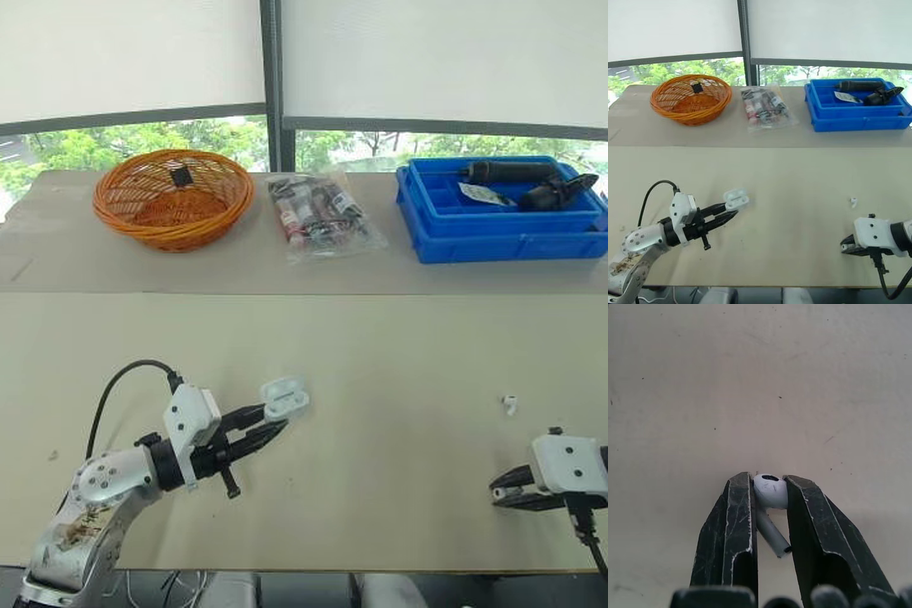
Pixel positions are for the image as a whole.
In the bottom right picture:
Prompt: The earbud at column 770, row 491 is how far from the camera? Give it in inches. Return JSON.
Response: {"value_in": 3.7}

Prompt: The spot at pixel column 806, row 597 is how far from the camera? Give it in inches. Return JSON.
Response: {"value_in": 2.7}

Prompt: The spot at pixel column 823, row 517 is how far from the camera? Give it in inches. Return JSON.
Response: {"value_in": 2.7}

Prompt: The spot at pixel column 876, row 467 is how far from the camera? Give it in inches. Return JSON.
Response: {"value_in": 4.1}

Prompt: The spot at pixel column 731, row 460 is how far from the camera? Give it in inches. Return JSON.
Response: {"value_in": 3.9}

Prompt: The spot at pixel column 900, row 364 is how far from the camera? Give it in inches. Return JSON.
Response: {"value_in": 4.4}

